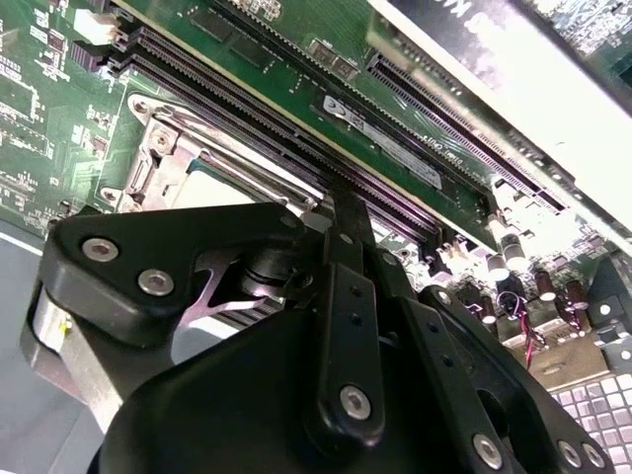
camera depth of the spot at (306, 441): 62 mm.
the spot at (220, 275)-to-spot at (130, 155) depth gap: 65 mm.
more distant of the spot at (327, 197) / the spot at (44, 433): The spot at (44, 433).
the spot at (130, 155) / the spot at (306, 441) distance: 146 mm.
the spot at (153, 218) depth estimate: 89 mm.
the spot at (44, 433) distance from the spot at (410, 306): 181 mm.
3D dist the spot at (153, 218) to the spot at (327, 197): 73 mm.
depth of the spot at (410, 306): 99 mm.
